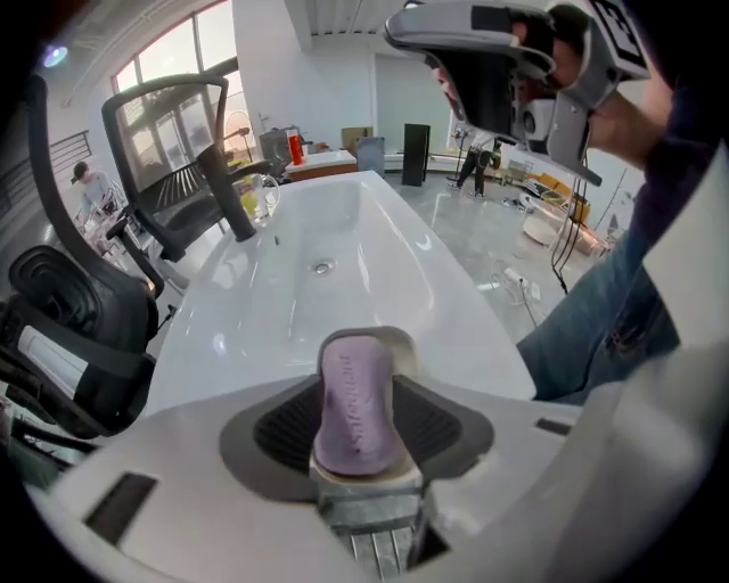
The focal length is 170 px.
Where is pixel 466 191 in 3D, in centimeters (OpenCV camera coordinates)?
(180.6, -176.1, 250.9)

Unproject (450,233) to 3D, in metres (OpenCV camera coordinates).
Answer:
(0.919, -0.613, 1.656)

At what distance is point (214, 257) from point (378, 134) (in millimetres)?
3971

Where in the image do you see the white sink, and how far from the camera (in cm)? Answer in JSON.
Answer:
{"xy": [342, 229], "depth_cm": 48.0}

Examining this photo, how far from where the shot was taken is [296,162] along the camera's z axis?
2.745 feet

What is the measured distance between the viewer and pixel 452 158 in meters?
2.850

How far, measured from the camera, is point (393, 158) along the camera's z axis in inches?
115.33

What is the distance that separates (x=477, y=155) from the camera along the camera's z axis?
81.73 inches

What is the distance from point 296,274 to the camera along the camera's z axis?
0.366 metres

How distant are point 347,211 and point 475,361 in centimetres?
50.5

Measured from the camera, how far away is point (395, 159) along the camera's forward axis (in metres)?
2.956

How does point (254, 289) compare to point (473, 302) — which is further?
point (254, 289)

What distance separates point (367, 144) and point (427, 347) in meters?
3.515

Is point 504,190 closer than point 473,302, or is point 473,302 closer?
point 473,302

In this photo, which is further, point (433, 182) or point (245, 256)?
point (433, 182)

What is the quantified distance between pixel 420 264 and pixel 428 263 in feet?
0.036

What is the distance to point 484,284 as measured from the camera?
1.197 m

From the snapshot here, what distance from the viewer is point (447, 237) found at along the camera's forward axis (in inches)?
63.89
